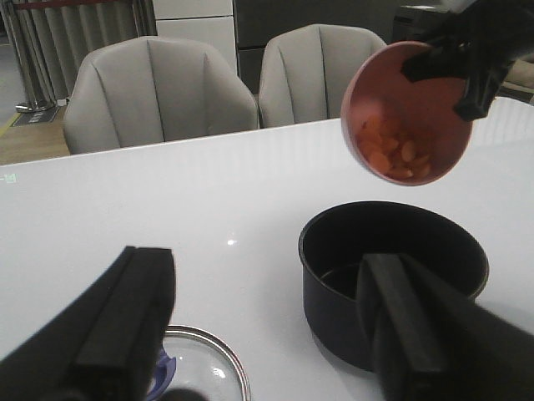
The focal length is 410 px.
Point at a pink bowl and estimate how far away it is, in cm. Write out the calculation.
Pixel: (414, 113)
Endpoints: (360, 68), (455, 163)
Size in pixels = √((455 − 360)² + (163 − 68)²) = 134 px
True size ≈ 12.9 cm
Distance = focal length × true size ÷ size in pixels = 410 × 12.9 ÷ 134 = 39.5 cm
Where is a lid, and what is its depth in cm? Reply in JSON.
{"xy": [195, 362], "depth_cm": 38.8}
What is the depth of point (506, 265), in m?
0.49
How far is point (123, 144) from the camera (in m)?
1.09
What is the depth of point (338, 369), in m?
0.38
